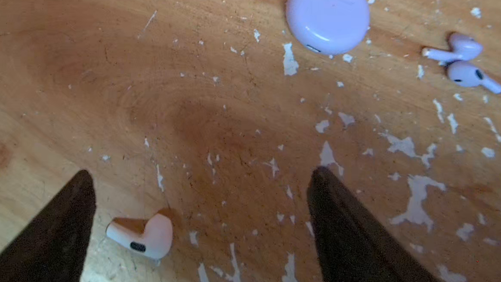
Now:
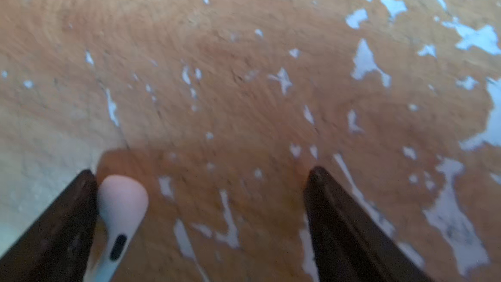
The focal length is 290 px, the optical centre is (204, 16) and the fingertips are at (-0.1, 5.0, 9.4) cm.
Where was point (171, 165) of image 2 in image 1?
[198, 223]
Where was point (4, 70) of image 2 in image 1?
[89, 147]
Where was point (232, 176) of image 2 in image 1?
[238, 233]
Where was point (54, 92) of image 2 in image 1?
[122, 165]
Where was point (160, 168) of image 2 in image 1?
[190, 224]
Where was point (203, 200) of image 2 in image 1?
[218, 249]
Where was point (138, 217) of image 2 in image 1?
[165, 247]
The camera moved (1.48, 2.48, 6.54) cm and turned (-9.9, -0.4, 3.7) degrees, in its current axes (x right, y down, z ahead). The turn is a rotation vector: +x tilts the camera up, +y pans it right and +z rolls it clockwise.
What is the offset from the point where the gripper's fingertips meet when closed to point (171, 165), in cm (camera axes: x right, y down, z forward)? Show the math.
Same point in image 1: (198, 223)
Lens distortion: small
With the camera's turn undone = (198, 223) rotated by (9.9, 0.4, -3.7) degrees = (211, 155)
Shift in x = 211 - 171 = 40 px
Pixels from centre = 211 - 204 = 7 px
Depth = (focal length · move right - pixels from centre · move ahead) / shift = (290 · 1.48 - 7 · 6.54) / 40 = (429.2 - 45.78) / 40 = 383.42 / 40 = 9.6 cm
Right of the camera ≈ -1.1 cm
Down from the camera ≈ 4.6 cm
From the fingertips = (right, down, depth) - fingertips = (-1.1, 4.6, 9.6) - (-0.1, 5.0, 9.4) = (-1.0, -0.4, 0.2) cm
Between the fingers? yes
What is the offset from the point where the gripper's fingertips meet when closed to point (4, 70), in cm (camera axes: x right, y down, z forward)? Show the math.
Same point in image 1: (89, 147)
Lens distortion: small
With the camera's turn undone = (89, 147) rotated by (9.9, 0.4, -3.7) degrees = (105, 97)
Shift in x = 105 - 4 = 101 px
Pixels from centre = 105 - 204 = -99 px
Depth = (focal length · move right - pixels from centre · move ahead) / shift = (290 · 1.48 - (-99) · 6.54) / 101 = (429.2 - (-647.46)) / 101 = 1076.66 / 101 = 10.7 cm
Right of the camera = (x - centre x) · depth / focal length = (4 - 204) · 10.7 / 290 = -7.4 cm
Down from the camera = (y - centre y) · depth / focal length = (70 - 16) · 10.7 / 290 = 2.0 cm
From the fingertips = (right, down, depth) - fingertips = (-7.4, 2.0, 10.7) - (-0.1, 5.0, 9.4) = (-7.3, -3.0, 1.3) cm
Between the fingers? no
